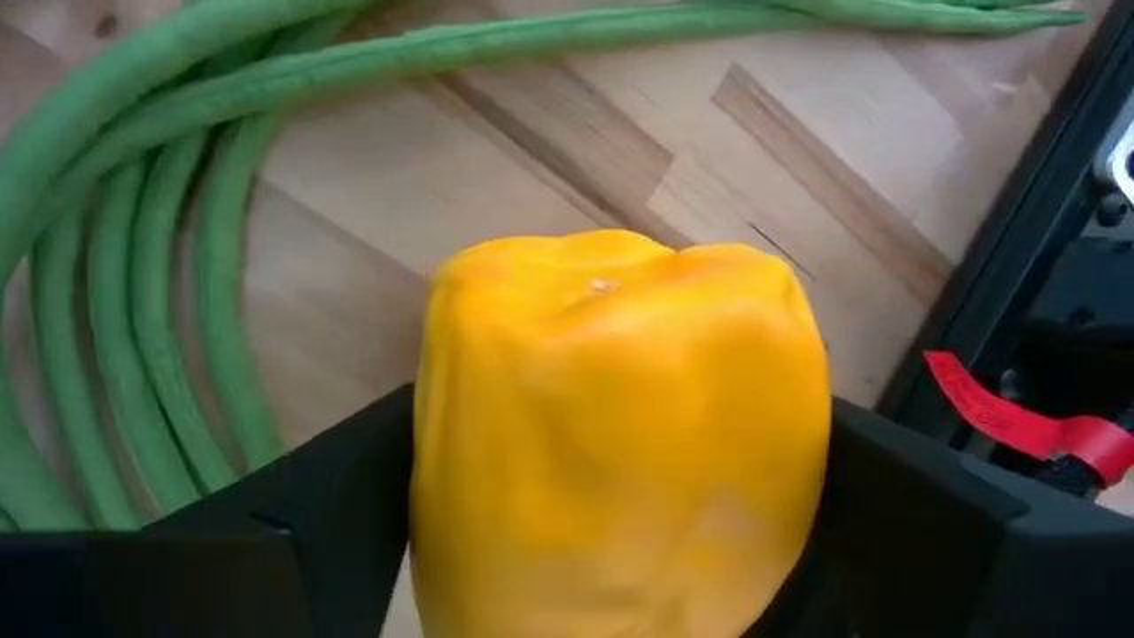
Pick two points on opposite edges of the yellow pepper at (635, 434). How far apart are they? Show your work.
True size ≈ 6.0 cm
Opposite edges: (415, 434), (828, 434)
Apparent size = 828 - 415 = 413 px
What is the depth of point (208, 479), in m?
0.123
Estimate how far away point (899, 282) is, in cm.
16.7
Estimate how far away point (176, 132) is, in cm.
11.0
